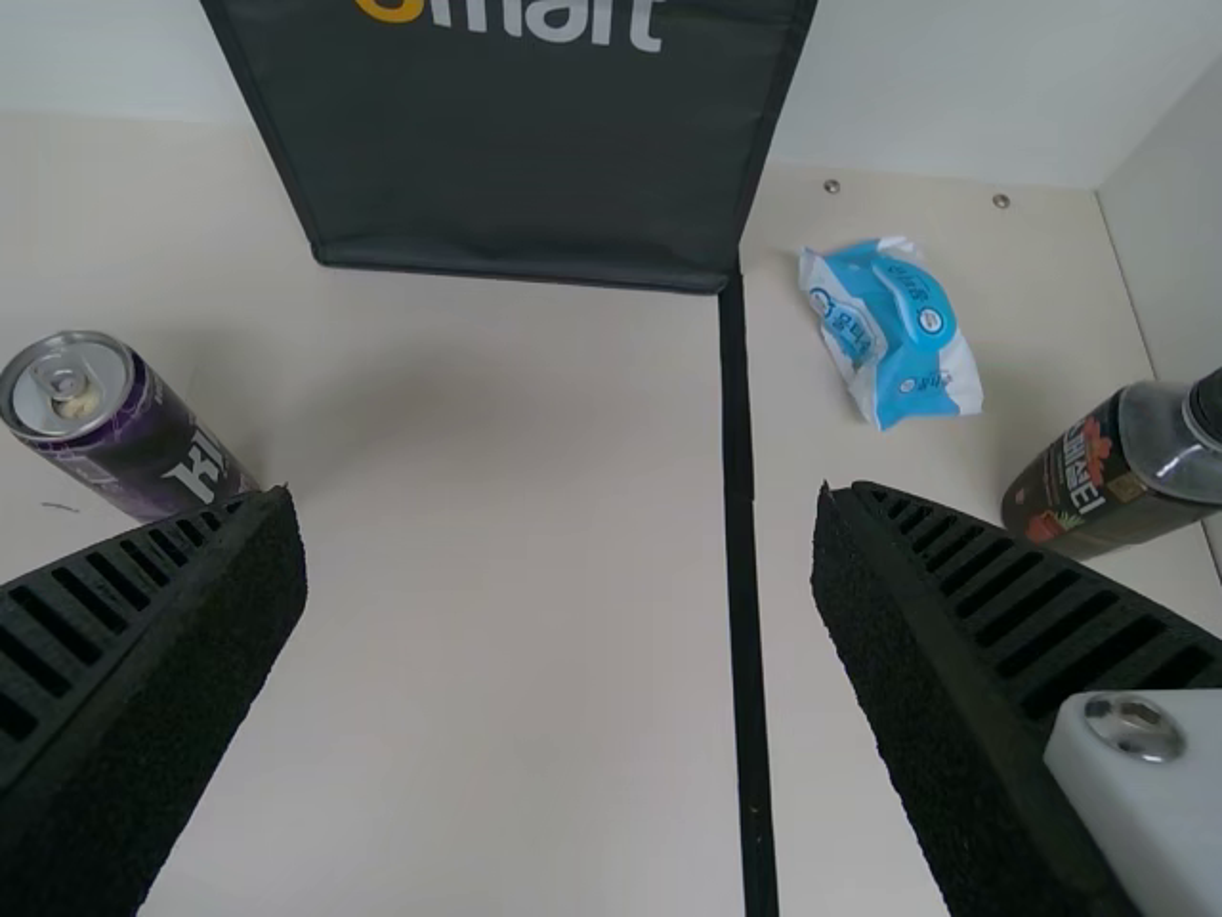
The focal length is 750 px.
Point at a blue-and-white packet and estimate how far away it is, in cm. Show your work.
Pixel: (892, 335)
Edges: (833, 355), (950, 304)
Size in the image = sqrt((950 - 833)^2 + (355 - 304)^2) = 128 px
Physical size ≈ 8.1 cm
Depth = focal length * physical size / size in the image = 750 * 8.1 / 128 = 47.5 cm
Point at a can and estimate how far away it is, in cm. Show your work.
Pixel: (83, 400)
Edges: (78, 480), (169, 389)
Size in the image = sqrt((169 - 78)^2 + (480 - 389)^2) = 129 px
Physical size ≈ 5.4 cm
Depth = focal length * physical size / size in the image = 750 * 5.4 / 129 = 31.4 cm
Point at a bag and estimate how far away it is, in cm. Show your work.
Pixel: (579, 142)
Edges: (268, 146), (766, 146)
Size in the image = 766 - 268 = 498 px
Physical size ≈ 29.1 cm
Depth = focal length * physical size / size in the image = 750 * 29.1 / 498 = 43.8 cm
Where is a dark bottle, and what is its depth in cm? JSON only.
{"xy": [1131, 472], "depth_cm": 36.9}
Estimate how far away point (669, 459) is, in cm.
48.0
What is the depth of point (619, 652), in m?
0.427
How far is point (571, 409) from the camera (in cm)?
49.0
